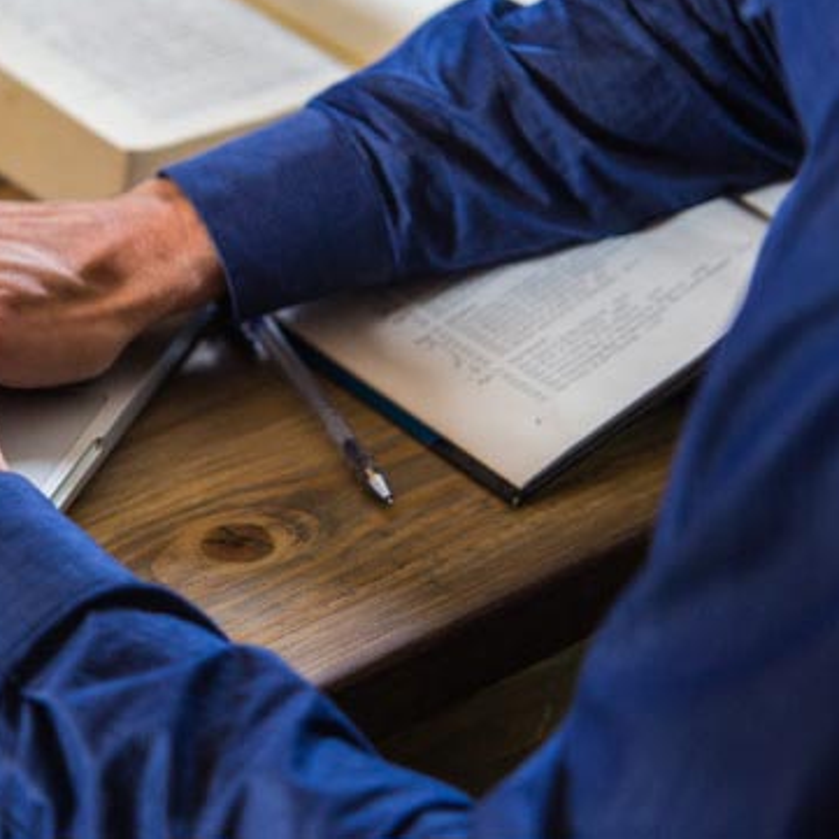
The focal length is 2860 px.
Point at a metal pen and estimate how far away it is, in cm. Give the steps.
Pixel: (314, 400)
Edges: (252, 319), (391, 503)
Size in pixels = sqrt((391 - 252)^2 + (503 - 319)^2) = 231 px
True size ≈ 10.3 cm
Distance = focal length * true size / size in pixels = 2860 * 10.3 / 231 = 127.5 cm
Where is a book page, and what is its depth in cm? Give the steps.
Pixel: (545, 335)
Edges: (359, 377), (749, 275)
Size in pixels = sqrt((749 - 359)^2 + (377 - 275)^2) = 403 px
True size ≈ 18.0 cm
Distance = focal length * true size / size in pixels = 2860 * 18.0 / 403 = 127.7 cm
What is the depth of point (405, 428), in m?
1.256
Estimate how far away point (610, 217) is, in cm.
133.8
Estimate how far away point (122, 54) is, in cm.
144.7
